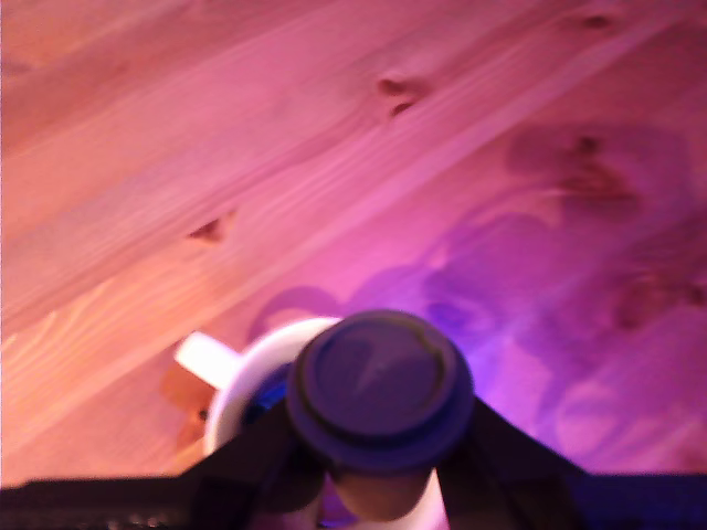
From the lens, the coffee cup at [239, 381] is about 17 centimetres away.
From the lens, the dark grey-black coffee capsule at [381, 385] is about 9 centimetres away.
From the lens, the surface at [506, 30] is about 34 centimetres away.
From the lens, the surface at [310, 506] is about 10 centimetres away.
